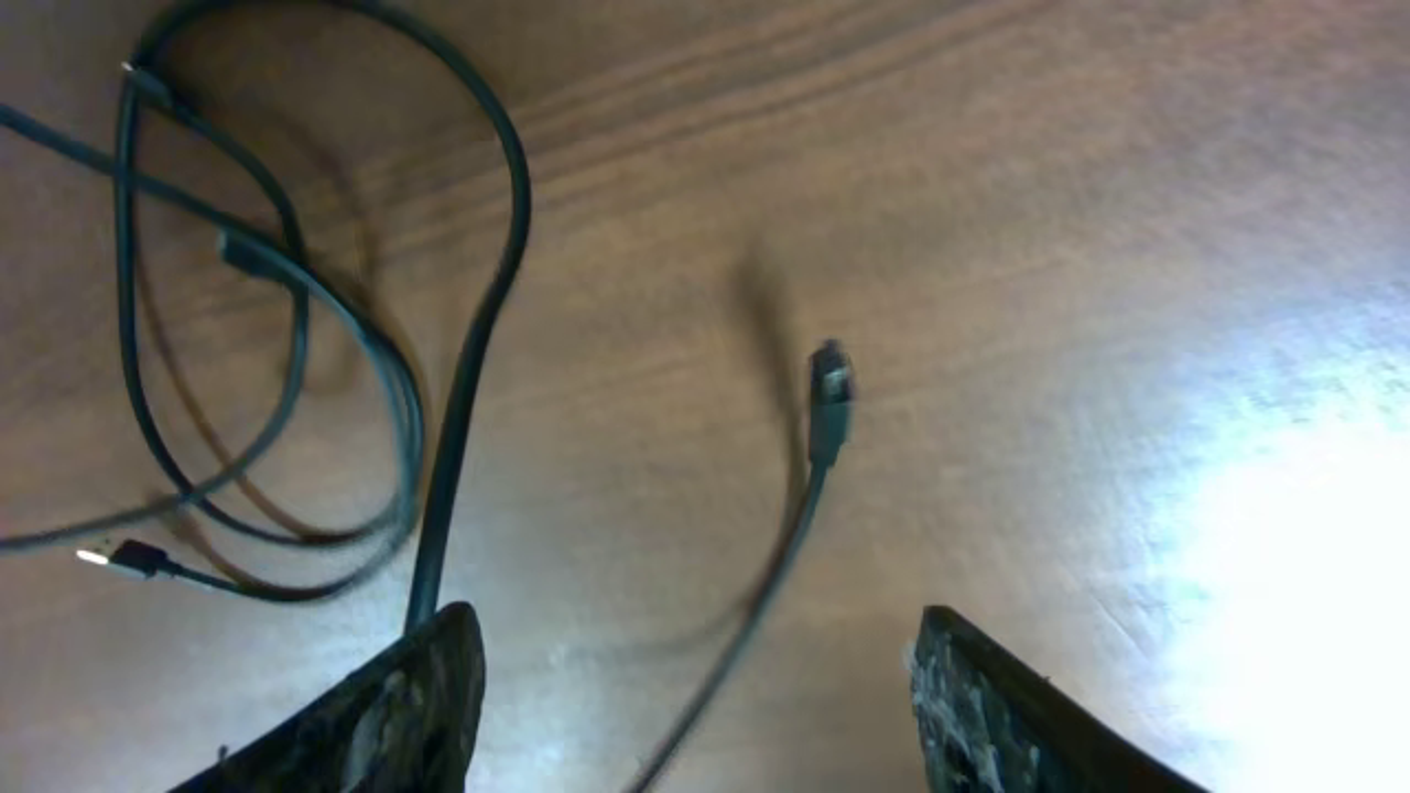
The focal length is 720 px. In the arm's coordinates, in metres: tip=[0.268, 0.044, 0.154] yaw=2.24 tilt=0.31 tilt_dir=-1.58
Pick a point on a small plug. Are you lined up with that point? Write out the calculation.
Small plug: pixel (829, 395)
Spot straight below the gripper: (815, 387)
Gap right in the picture ≈ 0.005 m
Gap up in the picture ≈ -0.003 m
Picture right, in the arm's axes = (cos(yaw), sin(yaw)) = (cos(2.24), sin(2.24)) = (-0.620, 0.784)
Picture up, in the arm's axes = (-sin(yaw), cos(yaw)) = (-0.784, -0.620)
Move = gap right × picture right + gap up × picture up = 0.005 × (-0.620, 0.784) + (-0.003) × (-0.784, -0.620) = (-0.001, 0.006) m
New position = tip + move = (0.268, 0.044) + (-0.001, 0.006) = (0.267, 0.050) m
Length of the move = √((-0.001)² + 0.006²) = 0.006 m
Lined up (within 0.02 m)? 0.006 < 0.02, so yes
